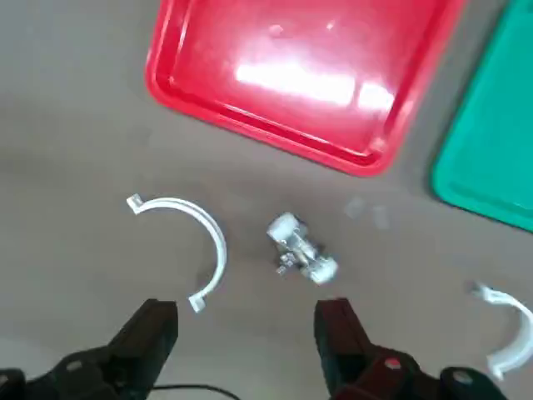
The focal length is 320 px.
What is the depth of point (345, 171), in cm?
41.7
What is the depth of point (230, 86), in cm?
42.4
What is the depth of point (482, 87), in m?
0.382
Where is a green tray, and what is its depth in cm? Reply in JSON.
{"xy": [484, 167], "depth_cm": 42.5}
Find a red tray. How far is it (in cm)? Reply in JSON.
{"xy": [321, 79], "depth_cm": 41.4}
